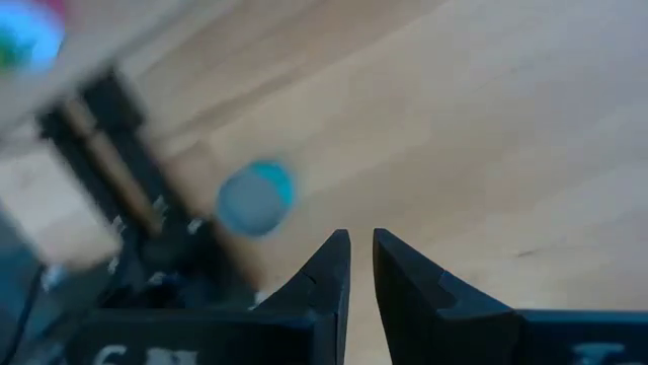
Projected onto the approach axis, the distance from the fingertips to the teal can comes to 17.8 cm.
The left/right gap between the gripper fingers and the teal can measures 7.4 cm left.
